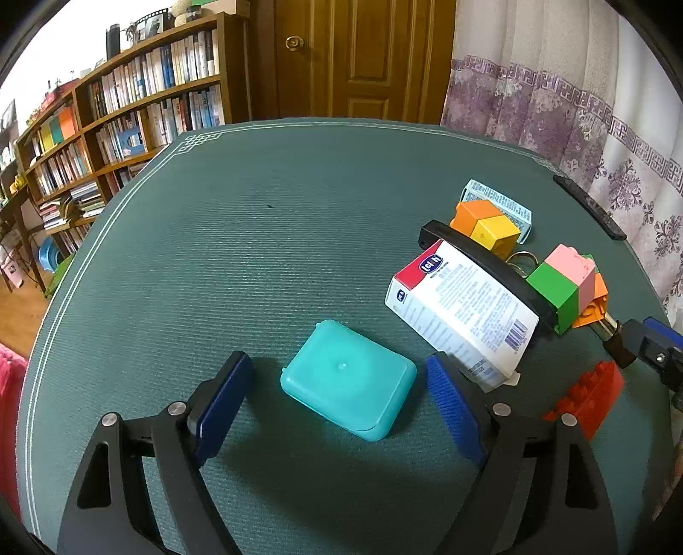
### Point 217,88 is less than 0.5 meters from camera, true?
No

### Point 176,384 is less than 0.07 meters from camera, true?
No

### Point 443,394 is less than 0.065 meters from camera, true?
No

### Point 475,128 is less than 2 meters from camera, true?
Yes

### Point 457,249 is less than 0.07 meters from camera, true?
No

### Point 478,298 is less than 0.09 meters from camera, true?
No

